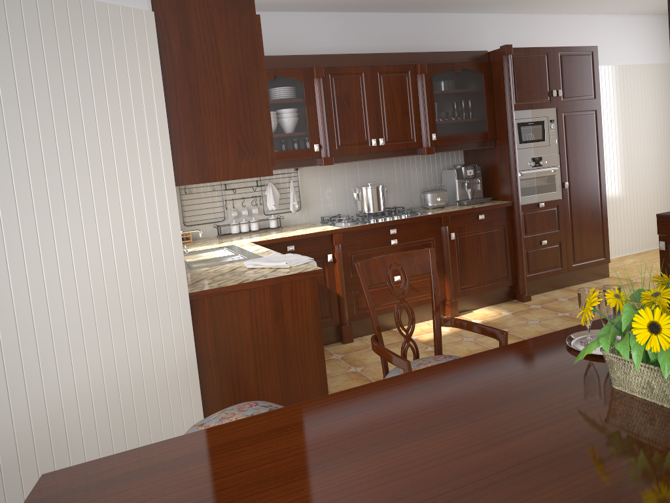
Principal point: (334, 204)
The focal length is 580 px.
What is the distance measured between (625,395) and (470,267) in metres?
3.32

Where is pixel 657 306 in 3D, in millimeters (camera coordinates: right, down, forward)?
(652, 204, 1169)

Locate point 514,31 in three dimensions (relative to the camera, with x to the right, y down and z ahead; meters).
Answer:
(1.65, -1.60, 5.32)

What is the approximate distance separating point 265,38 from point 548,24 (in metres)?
2.82

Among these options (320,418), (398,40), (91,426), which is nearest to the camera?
(320,418)

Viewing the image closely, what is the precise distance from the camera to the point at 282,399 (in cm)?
258

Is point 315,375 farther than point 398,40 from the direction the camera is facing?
No

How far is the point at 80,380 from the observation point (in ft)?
6.38

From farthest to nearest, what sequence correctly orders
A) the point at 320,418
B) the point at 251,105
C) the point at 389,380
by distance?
the point at 251,105 → the point at 389,380 → the point at 320,418

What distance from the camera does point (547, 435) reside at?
109 centimetres

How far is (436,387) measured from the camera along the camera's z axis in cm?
136

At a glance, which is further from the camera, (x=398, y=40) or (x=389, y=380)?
(x=398, y=40)

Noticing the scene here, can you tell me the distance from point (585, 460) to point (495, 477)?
0.16m

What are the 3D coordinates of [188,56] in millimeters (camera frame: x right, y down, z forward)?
(-605, -611, 2383)

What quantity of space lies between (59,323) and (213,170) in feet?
2.82

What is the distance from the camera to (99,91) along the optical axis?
2041 millimetres

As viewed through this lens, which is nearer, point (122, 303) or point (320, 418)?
point (320, 418)

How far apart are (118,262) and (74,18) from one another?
2.81 ft

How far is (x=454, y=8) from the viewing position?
488 centimetres

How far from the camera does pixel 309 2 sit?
424 cm

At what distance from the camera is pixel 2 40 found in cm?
177

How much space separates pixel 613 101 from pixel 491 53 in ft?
6.52

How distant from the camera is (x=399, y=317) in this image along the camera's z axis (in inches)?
81.7
